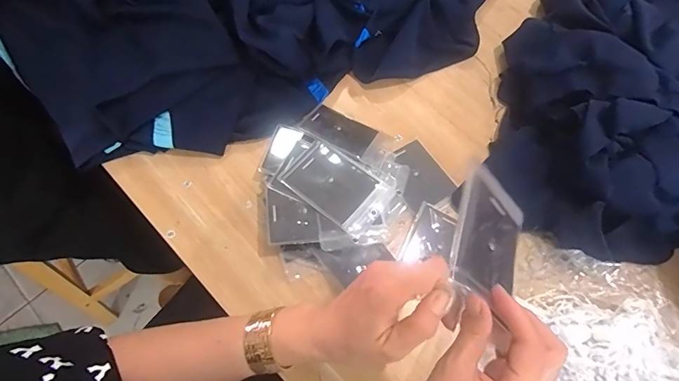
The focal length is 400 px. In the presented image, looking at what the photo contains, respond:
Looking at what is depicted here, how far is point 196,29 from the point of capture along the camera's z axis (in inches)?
21.92

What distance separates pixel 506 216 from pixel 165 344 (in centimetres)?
30.1

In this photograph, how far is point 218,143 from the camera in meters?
0.58

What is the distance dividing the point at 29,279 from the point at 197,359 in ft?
4.14

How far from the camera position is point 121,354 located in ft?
1.05

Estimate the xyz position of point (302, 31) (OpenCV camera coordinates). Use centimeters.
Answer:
(-5.5, -23.7, 59.9)

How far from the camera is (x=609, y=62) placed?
53.0 cm

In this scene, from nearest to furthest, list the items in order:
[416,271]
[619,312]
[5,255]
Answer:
[416,271] → [619,312] → [5,255]

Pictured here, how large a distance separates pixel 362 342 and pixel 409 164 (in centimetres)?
36.0

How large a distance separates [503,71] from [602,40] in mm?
158

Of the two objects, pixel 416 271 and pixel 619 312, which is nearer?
pixel 416 271

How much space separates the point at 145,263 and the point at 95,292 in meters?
0.42

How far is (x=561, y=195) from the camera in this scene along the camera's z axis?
0.54 meters

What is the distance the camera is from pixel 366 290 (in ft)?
0.93

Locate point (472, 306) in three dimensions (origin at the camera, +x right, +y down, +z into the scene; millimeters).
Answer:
(91, 79, 275)

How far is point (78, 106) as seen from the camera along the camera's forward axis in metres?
0.56

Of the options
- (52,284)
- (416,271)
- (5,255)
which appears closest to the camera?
(416,271)

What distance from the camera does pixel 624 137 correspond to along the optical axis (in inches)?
20.29

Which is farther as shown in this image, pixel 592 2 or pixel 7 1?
pixel 592 2

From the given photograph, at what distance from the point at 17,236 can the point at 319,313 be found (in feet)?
1.82

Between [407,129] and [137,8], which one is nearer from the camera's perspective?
[137,8]

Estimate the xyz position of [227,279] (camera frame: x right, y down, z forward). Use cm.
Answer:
(-14.4, 11.4, 52.1)

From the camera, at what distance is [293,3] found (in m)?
0.59
